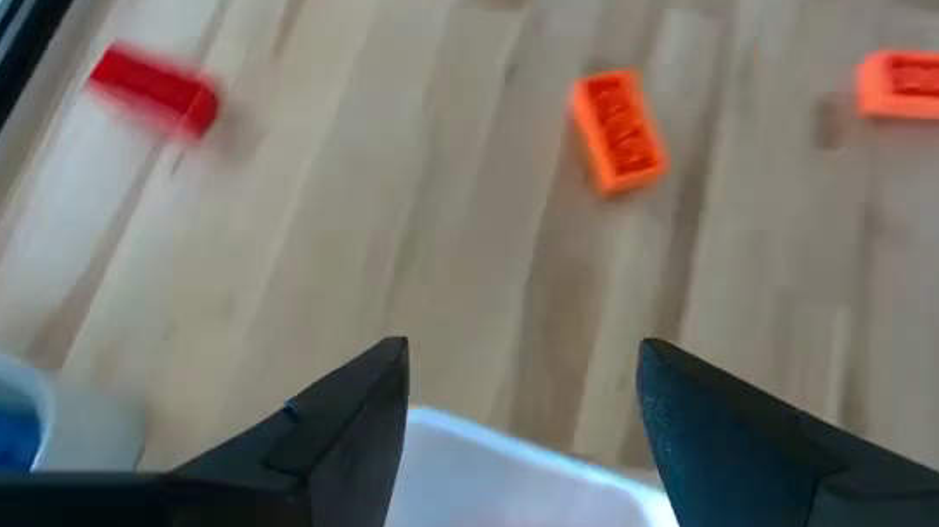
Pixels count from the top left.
What's the lateral misalignment of the orange block at column 924, row 85 relative to the jaws? [cm] right: 24.6 centimetres
What's the lateral misalignment of the white bin at column 486, row 489 relative to the jaws? [cm] left: 0.8 centimetres
how far forward must the claw go to be level with the white bin at column 486, row 489
[cm] around 13.0 centimetres
To point directly at the orange block at column 924, row 85, which way does the arm need to shift in the wrist camera view, upward or downward? up
Looking at this wrist-camera photo, should the end effector go up or down to be pointed right at the white bin at column 486, row 489? down
How far past the fingertips, in the pointing direction, is the orange block at column 924, row 85? [cm] around 24.2 centimetres
